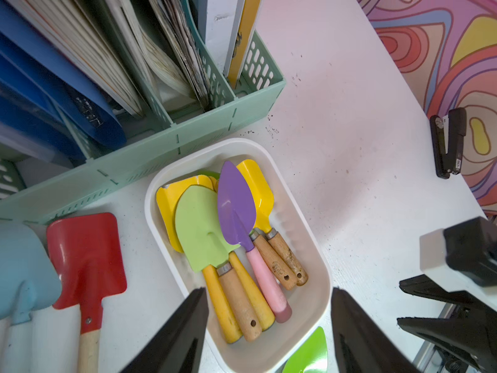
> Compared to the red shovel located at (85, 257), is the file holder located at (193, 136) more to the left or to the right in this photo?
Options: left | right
right
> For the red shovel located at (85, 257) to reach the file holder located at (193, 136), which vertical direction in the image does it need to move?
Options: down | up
up
